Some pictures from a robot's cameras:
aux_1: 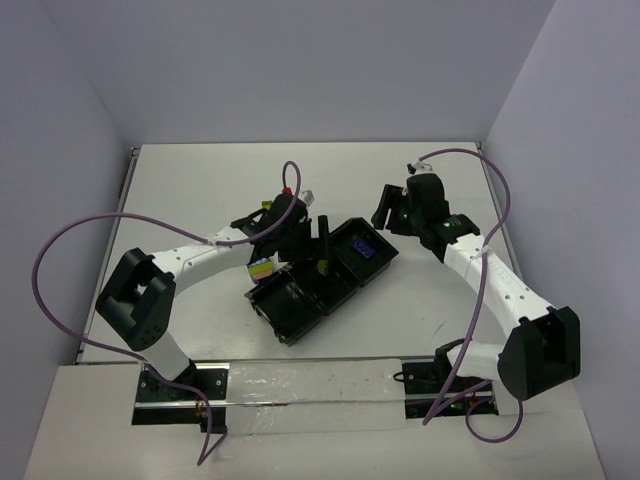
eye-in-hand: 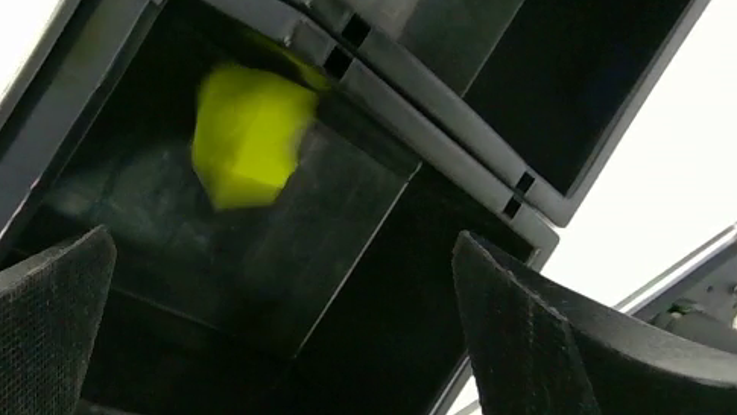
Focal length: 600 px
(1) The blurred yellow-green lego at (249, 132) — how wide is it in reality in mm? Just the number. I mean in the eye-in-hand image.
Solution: 33
